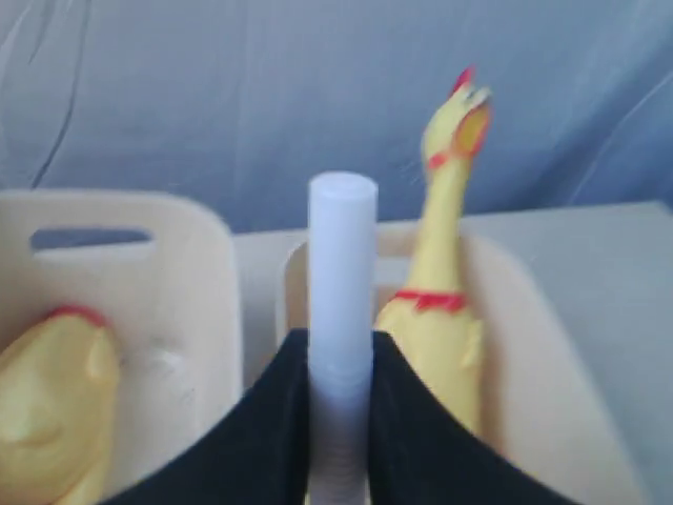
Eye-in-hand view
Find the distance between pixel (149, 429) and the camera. Depth: 37.4 centimetres.
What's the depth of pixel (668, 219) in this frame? The depth is 74.9 centimetres.
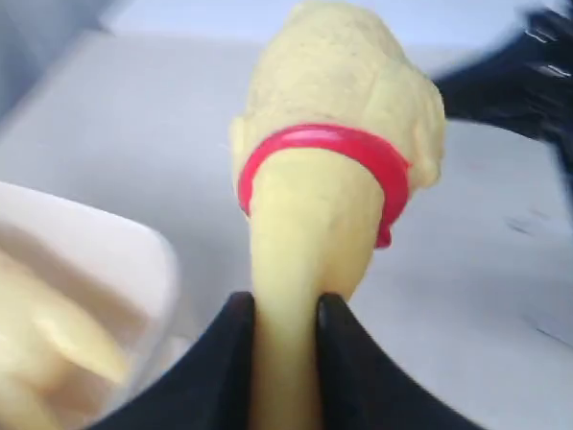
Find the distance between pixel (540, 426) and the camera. Depth: 35.1 centimetres.
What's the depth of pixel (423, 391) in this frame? The depth is 7.5 centimetres.
